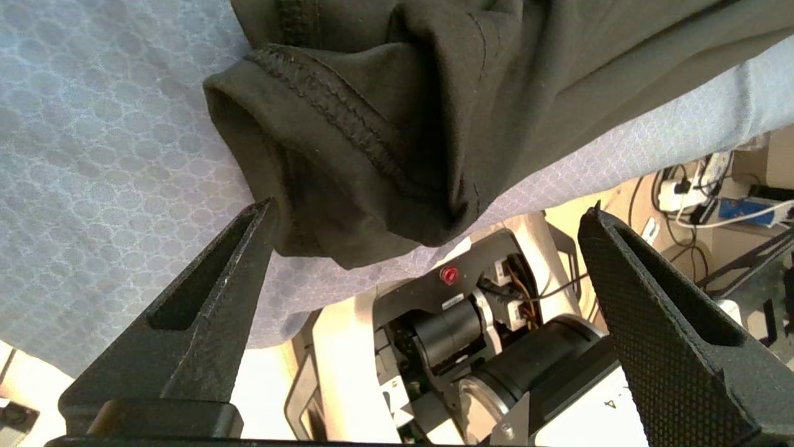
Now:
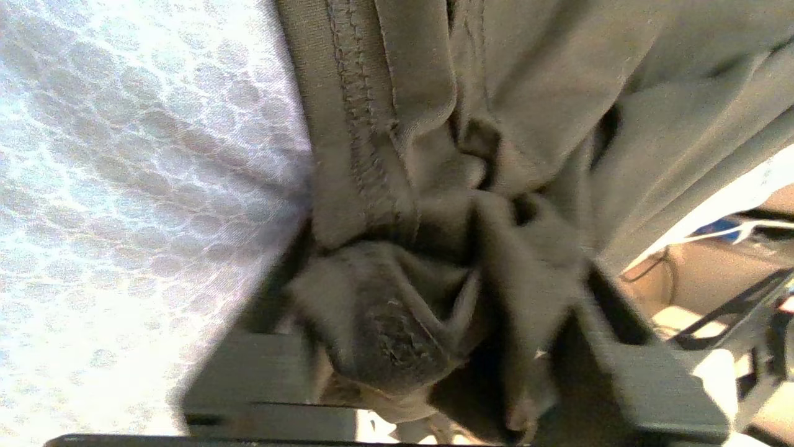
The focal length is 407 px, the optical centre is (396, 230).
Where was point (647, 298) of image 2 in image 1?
hidden
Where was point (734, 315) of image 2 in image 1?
[744, 269]
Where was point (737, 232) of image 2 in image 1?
[769, 214]
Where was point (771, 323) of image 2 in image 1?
[784, 278]
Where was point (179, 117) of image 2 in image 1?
out of view
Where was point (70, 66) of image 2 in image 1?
out of view
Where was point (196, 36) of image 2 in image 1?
out of view
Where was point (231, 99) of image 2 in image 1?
out of view
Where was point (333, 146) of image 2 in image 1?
out of view
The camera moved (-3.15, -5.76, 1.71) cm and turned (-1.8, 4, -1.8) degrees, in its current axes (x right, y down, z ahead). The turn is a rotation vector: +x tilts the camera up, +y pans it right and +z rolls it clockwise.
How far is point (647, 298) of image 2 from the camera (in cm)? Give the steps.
Same point in image 1: hidden, so can't triangulate
Depth ≈ 130.2 cm
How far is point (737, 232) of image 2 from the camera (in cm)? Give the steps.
Same point in image 1: (769, 214)
Lens distortion: small
With the camera's turn undone = (769, 214) rotated by (1.8, -4, 1.8) degrees = (721, 213)
Parallax in y = 213 - 232 = -19 px
Pixels from centre = 213 - 230 = -17 px
Depth = (focal length × move down - pixels from centre × move ahead) / parallax = (407 × (-5.76) - (-17) × 1.71) / (-19) = (-2344.32 - (-29.07)) / (-19) = -2315.25 / (-19) = 121.9 cm
